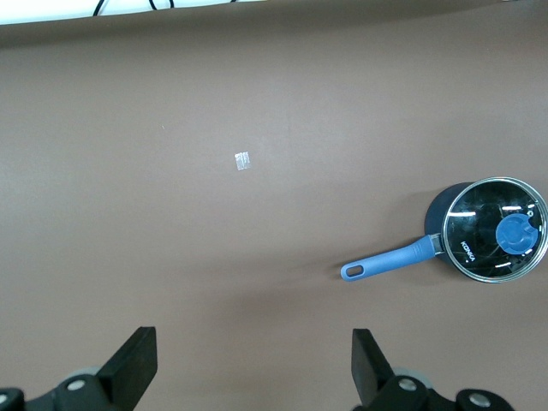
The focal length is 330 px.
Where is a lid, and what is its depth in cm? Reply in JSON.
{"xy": [495, 240], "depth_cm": 51.6}
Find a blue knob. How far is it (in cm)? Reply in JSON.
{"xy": [516, 235], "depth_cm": 48.5}
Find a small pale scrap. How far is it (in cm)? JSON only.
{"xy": [242, 157], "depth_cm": 61.0}
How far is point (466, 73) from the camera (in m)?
0.591
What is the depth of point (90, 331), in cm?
63.7
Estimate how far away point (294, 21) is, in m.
0.591
